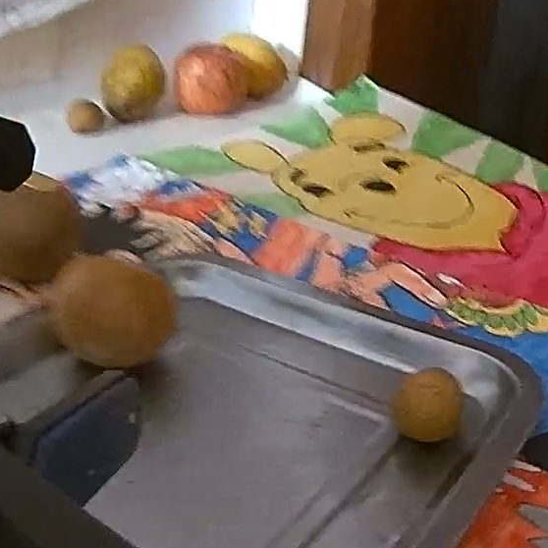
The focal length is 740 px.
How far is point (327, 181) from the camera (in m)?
0.51
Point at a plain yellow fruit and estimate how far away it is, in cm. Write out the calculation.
Location: (264, 64)
Edges: (243, 34), (275, 93)
Size in pixels = sqrt((275 - 243)^2 + (93 - 34)^2) = 67 px
Physical size: about 6.1 cm
Depth = focal length * physical size / size in pixels = 740 * 6.1 / 67 = 67.4 cm
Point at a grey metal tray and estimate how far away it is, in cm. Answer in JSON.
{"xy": [269, 463], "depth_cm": 24.7}
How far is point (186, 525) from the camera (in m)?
0.21
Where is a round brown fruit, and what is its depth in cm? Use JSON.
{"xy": [111, 307], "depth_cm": 26.8}
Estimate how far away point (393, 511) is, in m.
0.22
